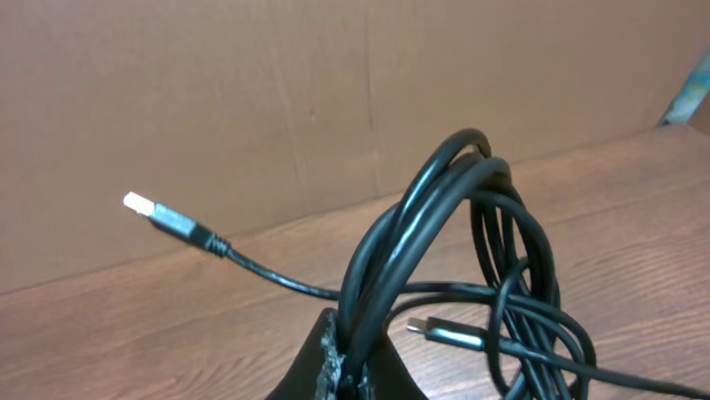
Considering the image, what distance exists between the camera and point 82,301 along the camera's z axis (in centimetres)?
65.6

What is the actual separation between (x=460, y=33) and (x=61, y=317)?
838mm

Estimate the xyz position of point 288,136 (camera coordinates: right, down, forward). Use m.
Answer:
(-0.114, -0.109, 0.610)

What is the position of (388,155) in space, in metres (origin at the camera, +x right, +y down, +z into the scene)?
(0.062, -0.088, 0.693)

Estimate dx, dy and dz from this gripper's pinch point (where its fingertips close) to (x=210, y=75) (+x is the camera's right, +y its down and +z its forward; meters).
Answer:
(-0.207, -0.212, 0.414)

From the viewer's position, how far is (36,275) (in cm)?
68.1

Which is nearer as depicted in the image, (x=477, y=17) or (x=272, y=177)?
(x=477, y=17)

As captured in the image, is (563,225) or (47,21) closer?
(47,21)

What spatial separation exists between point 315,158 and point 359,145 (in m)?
0.084

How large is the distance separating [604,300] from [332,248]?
0.458 metres

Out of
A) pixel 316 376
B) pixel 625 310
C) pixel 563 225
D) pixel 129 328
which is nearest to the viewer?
pixel 316 376

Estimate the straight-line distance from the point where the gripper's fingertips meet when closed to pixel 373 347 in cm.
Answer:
2.3

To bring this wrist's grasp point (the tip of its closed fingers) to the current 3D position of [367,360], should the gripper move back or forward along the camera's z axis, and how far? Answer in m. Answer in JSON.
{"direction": "back", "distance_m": 0.025}

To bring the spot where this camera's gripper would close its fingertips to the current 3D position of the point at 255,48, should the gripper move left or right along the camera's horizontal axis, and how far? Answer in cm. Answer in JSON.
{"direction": "left", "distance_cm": 14.0}

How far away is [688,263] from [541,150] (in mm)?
325

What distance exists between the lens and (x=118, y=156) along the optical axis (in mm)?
557

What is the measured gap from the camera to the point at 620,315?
0.545m

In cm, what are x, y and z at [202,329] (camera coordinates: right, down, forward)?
(-25.6, 21.4, 59.7)

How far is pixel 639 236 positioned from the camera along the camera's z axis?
63.7 centimetres

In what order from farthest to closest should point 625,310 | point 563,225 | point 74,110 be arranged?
point 563,225 > point 625,310 > point 74,110

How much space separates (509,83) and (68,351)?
88.6 centimetres

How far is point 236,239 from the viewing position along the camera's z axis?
2.373 ft

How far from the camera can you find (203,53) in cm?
48.9

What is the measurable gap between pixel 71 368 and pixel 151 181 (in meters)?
0.322

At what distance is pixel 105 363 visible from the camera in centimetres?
57.2

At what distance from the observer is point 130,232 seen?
0.665 metres

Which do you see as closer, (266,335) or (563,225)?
(266,335)
